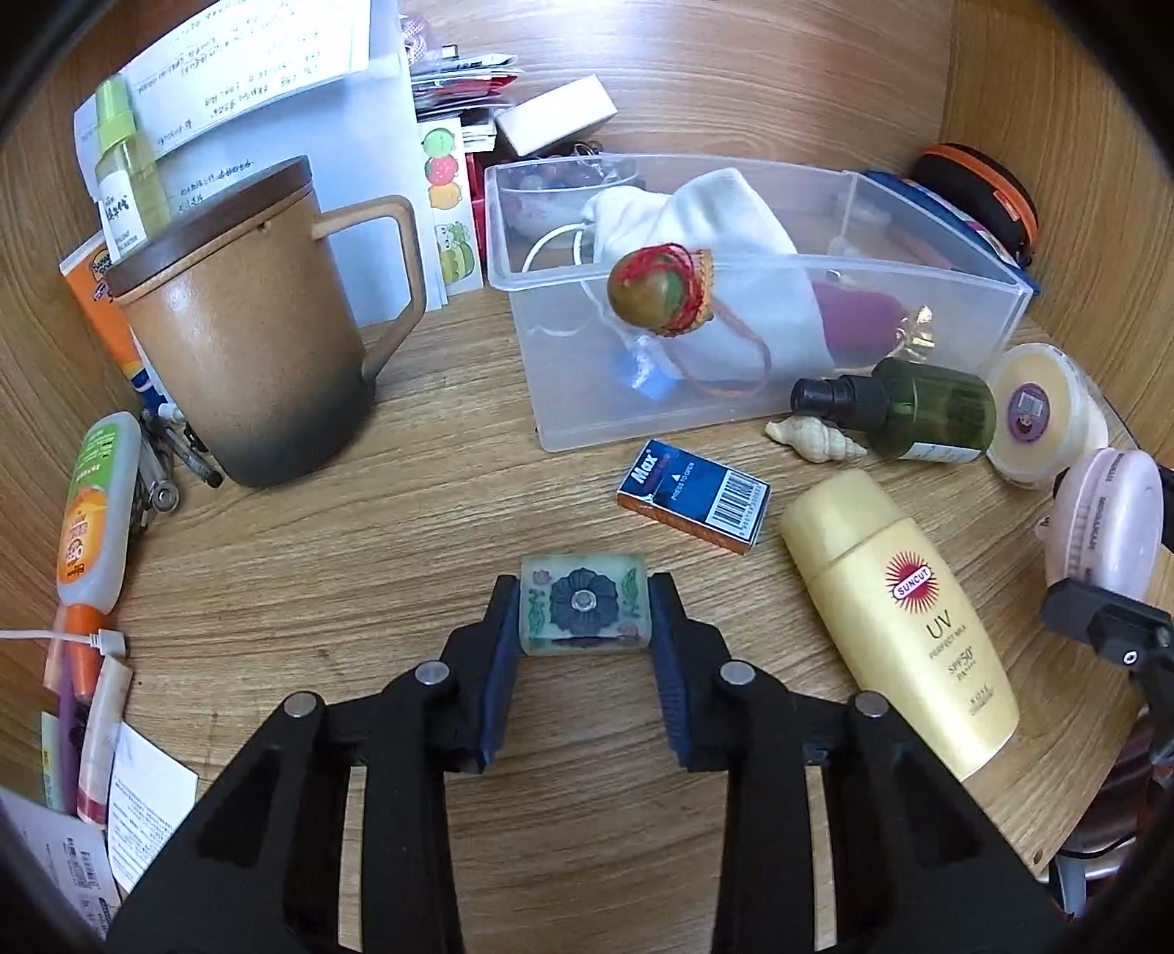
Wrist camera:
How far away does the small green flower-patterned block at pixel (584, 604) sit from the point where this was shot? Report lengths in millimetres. Around 115 mm.
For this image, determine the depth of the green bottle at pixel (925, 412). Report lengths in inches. Its depth is about 5.3 in.
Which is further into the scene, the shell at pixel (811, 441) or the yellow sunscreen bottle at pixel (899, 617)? The shell is further.
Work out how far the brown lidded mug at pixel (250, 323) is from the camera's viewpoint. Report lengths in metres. That's 0.108 m.
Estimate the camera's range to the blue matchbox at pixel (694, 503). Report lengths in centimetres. 14.3 cm or so.
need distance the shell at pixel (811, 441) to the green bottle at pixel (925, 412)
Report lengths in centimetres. The distance is about 5.0 cm.
